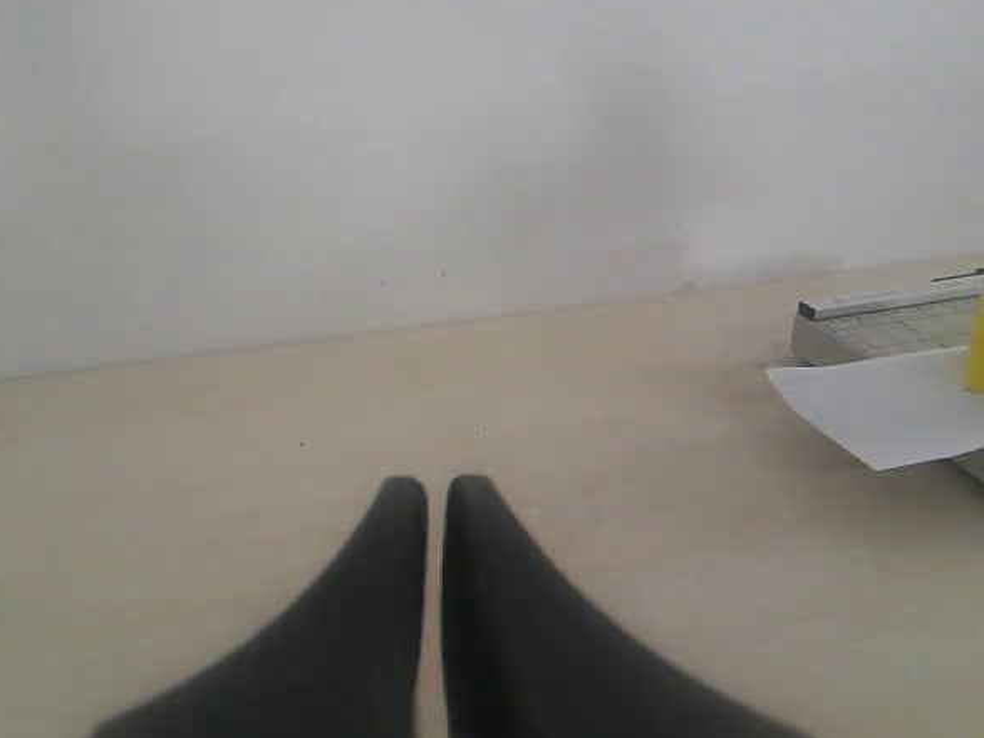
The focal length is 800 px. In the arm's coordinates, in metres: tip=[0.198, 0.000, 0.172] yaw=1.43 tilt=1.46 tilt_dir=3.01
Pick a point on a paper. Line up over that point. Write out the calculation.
Paper: pixel (895, 410)
Where the gripper would land: below the image
Gap right in the image: about 0.264 m
Gap up in the image: about 0.313 m
Image right, in the arm's axes = (cos(yaw), sin(yaw)) = (cos(1.43), sin(1.43)) = (0.140, 0.990)
Image up, in the arm's axes = (-sin(yaw), cos(yaw)) = (-0.990, 0.140)
Move = gap right * image right + gap up * image up = 0.264 * (0.140, 0.990) + 0.313 * (-0.990, 0.140) = (-0.273, 0.305) m
Goal = tip + move = (0.198, 0.000) + (-0.273, 0.305) = (-0.075, 0.305) m
Distance to move = sqrt((-0.273)^2 + 0.305^2) = 0.409 m
Lined up before the move (within 0.02 m)? 0.409 >= 0.02, so no
